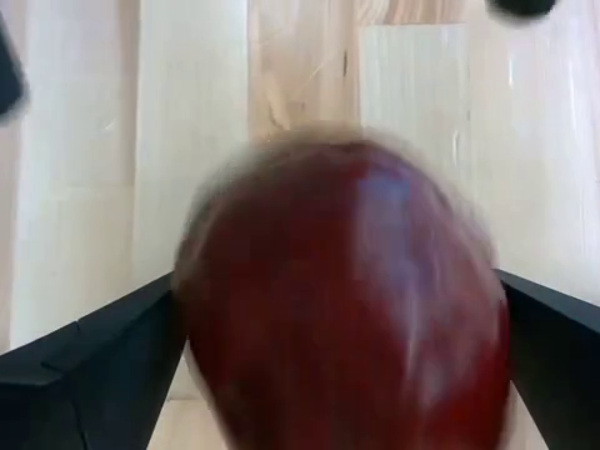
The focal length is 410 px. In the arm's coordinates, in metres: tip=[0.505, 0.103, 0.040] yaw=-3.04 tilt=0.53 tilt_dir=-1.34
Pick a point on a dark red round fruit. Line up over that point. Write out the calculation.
Dark red round fruit: pixel (339, 288)
Going straight down, the gripper lands at: (348, 295)
Gap right in the image: about -0.002 m
Gap up in the image: about 0.001 m
Image right, in the arm's axes = (cos(yaw), sin(yaw)) = (cos(-3.04), sin(-3.04)) = (-0.995, -0.101)
Image up, in the arm's axes = (-sin(yaw), cos(yaw)) = (0.101, -0.995)
Move = gap right * image right + gap up * image up = -0.002 * (-0.995, -0.101) + 0.001 * (0.101, -0.995) = (0.002, -0.001) m
Goal = tip + move = (0.505, 0.103) + (0.002, -0.001) = (0.507, 0.102) m
Length of the move = sqrt(0.002^2 + (-0.001)^2) = 0.002 m
Already lined up (within 0.02 m)? 0.002 < 0.02, so yes
